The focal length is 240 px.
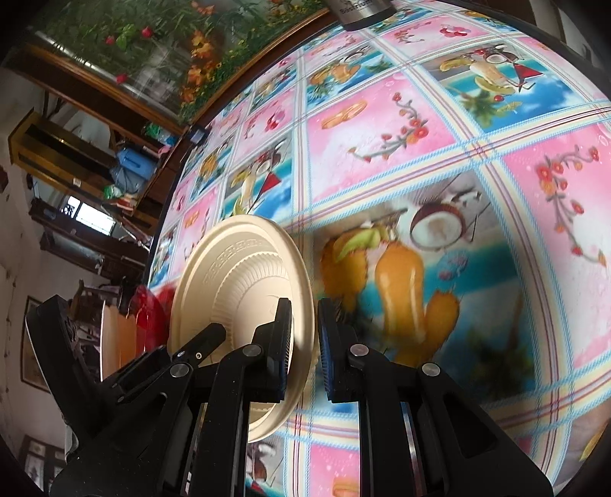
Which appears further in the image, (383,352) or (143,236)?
(143,236)

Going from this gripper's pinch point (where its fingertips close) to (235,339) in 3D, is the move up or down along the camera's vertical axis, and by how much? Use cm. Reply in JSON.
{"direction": "down", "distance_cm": 3.8}

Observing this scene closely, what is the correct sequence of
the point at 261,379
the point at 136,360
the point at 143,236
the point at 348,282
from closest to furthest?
the point at 261,379
the point at 348,282
the point at 136,360
the point at 143,236

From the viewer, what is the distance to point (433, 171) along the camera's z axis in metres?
0.126

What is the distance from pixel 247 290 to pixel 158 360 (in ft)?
0.355

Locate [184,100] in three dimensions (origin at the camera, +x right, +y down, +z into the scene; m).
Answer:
(-0.747, -0.940, 1.130)

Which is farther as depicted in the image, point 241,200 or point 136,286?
point 136,286

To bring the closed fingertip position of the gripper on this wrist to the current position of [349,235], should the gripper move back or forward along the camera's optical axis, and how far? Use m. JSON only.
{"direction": "forward", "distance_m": 0.022}

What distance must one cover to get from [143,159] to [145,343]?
171.5 centimetres

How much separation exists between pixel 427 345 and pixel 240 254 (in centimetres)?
15.2

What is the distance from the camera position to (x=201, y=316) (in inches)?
7.32

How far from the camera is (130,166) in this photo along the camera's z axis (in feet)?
4.369

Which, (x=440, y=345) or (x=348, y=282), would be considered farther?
(x=348, y=282)

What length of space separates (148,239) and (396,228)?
247.2 centimetres

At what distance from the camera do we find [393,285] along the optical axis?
11.9 centimetres

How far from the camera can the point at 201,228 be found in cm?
32.3

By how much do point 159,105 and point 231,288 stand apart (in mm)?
1604

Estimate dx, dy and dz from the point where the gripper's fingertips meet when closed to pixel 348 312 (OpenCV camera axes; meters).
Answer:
(0.025, 0.000, 0.001)

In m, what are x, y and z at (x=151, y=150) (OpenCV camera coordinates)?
(-1.097, -0.718, 1.336)

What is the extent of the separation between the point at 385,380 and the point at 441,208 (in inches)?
3.89

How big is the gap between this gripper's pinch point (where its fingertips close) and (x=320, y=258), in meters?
0.045

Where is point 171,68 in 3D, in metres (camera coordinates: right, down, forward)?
(-0.767, -1.059, 0.903)

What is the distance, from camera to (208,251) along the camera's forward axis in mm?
187

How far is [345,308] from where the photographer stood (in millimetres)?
133

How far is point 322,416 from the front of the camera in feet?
0.358

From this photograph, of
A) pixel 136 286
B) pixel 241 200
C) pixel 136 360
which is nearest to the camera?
pixel 136 360

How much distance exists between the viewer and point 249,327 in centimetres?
17.7
